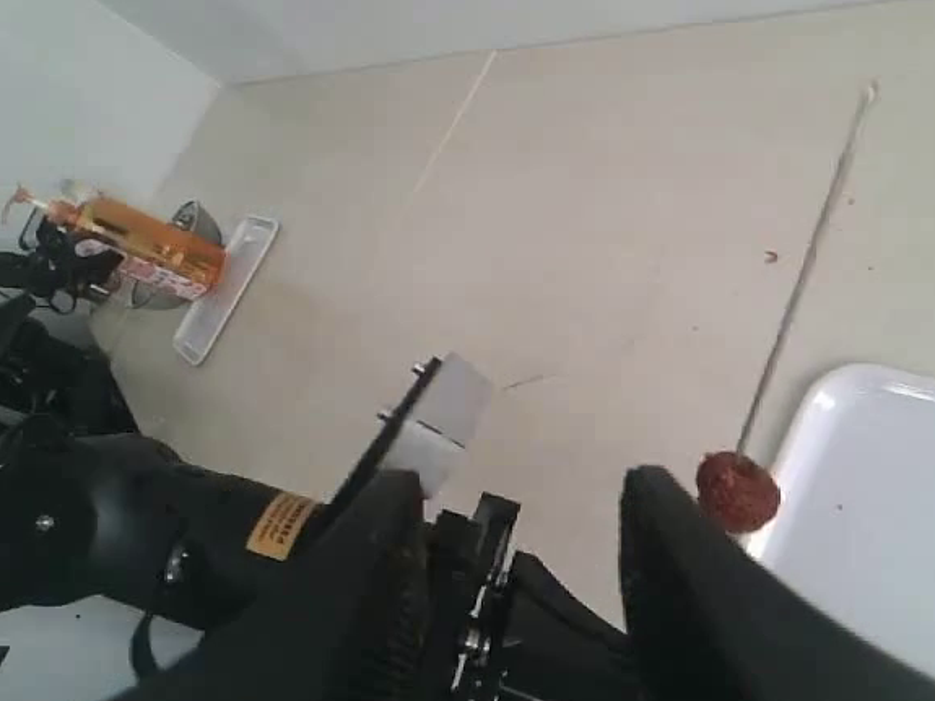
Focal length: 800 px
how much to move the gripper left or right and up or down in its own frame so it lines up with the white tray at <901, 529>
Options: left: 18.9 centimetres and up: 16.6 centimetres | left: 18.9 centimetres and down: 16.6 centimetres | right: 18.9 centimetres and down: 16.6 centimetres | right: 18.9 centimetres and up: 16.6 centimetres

right: 18.9 centimetres and down: 16.6 centimetres

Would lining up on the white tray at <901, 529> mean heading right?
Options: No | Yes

Yes

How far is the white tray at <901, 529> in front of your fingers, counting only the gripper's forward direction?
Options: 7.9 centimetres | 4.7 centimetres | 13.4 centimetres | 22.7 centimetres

22.7 centimetres

